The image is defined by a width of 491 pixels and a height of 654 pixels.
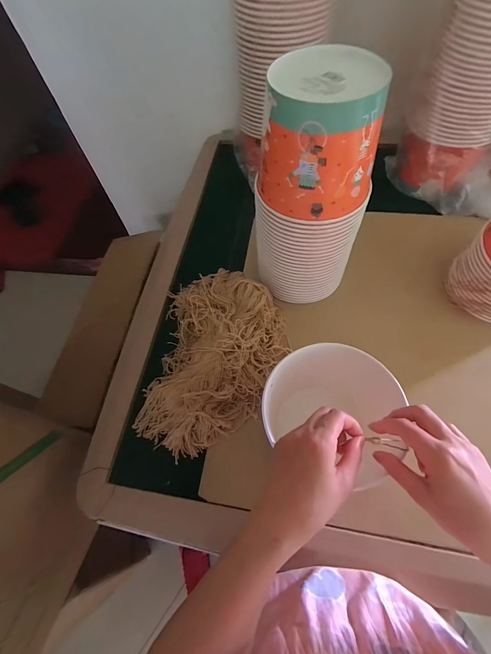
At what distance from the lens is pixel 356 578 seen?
365 mm

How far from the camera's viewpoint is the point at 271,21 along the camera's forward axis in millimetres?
459

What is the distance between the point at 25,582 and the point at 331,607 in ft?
1.651

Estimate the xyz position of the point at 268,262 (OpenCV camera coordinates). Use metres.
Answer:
(0.040, -0.113, 0.533)

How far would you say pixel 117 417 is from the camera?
48.6cm

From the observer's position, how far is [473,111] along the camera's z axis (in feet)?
1.638

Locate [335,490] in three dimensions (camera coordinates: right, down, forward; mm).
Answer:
(77, 140, 259)

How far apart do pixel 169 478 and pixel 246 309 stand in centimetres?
28.6

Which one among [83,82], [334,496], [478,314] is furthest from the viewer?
[83,82]

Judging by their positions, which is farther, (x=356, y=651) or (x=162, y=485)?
(x=162, y=485)

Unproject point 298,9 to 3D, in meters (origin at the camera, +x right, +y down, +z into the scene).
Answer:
(0.079, -0.473, 0.451)

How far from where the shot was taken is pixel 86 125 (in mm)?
917

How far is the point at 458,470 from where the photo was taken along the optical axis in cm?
25.1

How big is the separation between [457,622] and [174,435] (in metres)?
0.468

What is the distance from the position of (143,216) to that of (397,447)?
1.134 m

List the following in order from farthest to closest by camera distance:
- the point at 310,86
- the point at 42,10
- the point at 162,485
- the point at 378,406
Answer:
1. the point at 42,10
2. the point at 162,485
3. the point at 378,406
4. the point at 310,86

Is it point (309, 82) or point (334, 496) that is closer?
point (334, 496)

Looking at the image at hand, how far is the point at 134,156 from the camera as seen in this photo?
103.1 cm

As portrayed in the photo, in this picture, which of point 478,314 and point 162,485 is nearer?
point 162,485

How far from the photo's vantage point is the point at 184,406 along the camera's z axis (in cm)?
45.8

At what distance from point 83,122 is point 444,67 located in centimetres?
93.1

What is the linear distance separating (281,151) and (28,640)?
2.945ft

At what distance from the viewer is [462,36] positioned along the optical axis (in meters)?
0.447
